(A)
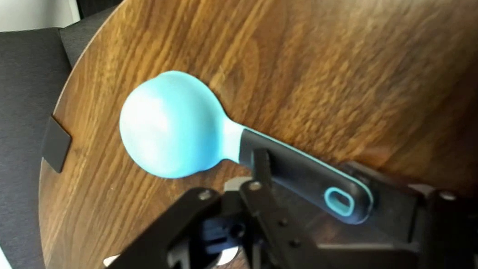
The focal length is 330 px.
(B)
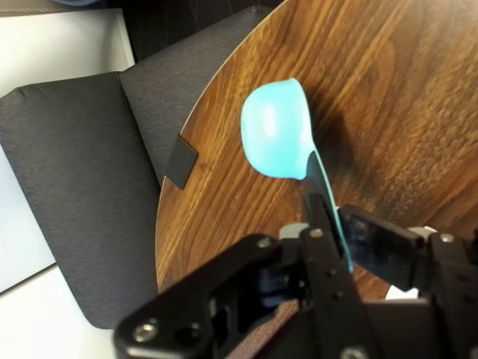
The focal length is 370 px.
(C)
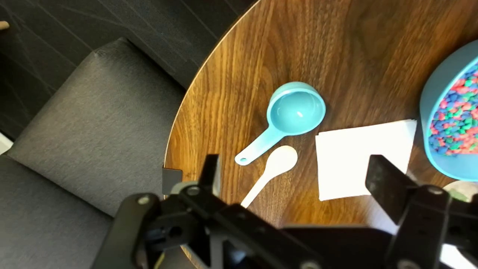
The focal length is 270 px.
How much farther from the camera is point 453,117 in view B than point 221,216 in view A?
0.079 meters
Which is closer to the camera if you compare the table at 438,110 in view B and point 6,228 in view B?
the table at 438,110 in view B
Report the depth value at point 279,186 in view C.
approximately 0.405 meters
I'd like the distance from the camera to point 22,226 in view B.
approximately 1.449 meters
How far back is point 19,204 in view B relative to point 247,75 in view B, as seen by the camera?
approximately 1.176 meters
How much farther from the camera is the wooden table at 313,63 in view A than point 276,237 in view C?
0.070 meters
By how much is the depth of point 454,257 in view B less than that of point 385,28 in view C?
0.176 meters
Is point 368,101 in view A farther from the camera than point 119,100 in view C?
no
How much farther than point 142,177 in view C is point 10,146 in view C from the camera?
approximately 0.350 meters
